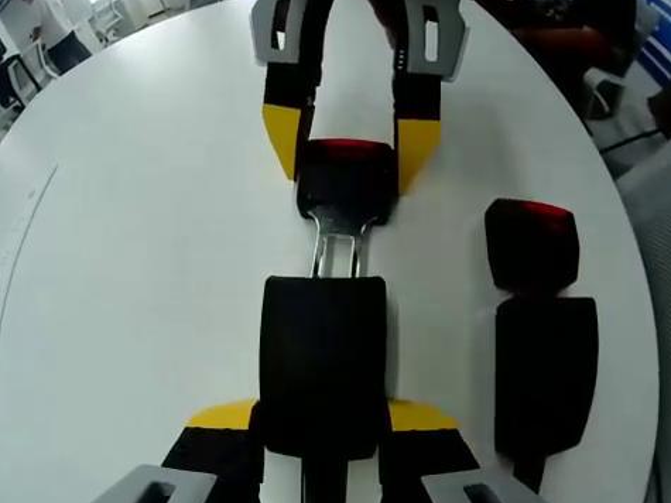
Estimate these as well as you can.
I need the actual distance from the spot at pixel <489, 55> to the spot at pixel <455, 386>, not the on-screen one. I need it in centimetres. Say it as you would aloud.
thirty-three centimetres
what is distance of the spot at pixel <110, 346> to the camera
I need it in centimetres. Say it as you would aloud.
fourteen centimetres
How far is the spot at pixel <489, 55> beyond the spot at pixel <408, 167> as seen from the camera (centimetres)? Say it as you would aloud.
ten centimetres
